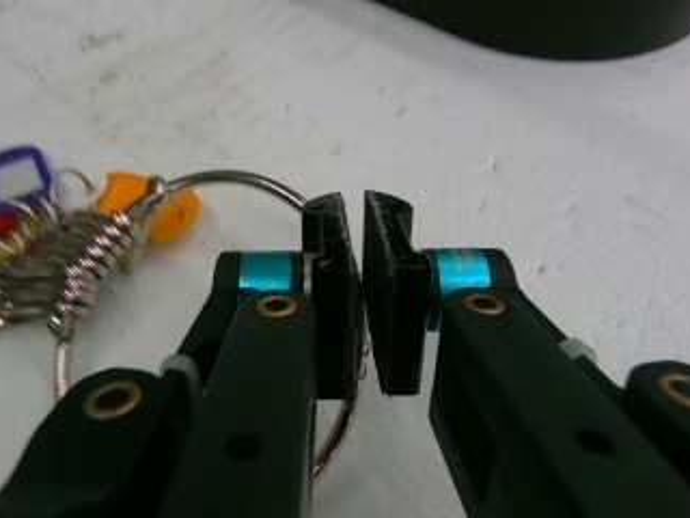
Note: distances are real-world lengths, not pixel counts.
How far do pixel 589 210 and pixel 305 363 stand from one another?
13.0 cm

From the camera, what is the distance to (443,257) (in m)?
0.09

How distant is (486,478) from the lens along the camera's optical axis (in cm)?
6.9

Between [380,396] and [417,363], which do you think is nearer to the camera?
[417,363]

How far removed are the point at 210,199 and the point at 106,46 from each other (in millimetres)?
113

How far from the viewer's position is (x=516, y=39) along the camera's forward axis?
19.5 centimetres

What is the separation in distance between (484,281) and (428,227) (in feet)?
0.21

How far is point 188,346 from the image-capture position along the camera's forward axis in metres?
0.08

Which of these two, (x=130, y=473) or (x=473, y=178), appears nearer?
(x=130, y=473)

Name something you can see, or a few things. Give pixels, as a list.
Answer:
- metal ring (236, 180)

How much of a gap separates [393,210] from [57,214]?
11.1cm

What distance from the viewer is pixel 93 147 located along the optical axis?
175mm

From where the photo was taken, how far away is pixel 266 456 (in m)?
0.05

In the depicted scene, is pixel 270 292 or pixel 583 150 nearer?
pixel 270 292

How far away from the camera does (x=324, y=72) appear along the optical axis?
0.20m

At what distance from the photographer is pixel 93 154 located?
0.566 feet

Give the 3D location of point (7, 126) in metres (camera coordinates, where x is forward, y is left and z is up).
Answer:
(0.181, 0.138, 0.054)

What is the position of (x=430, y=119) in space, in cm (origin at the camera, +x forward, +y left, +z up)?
(18.1, -3.2, 5.3)
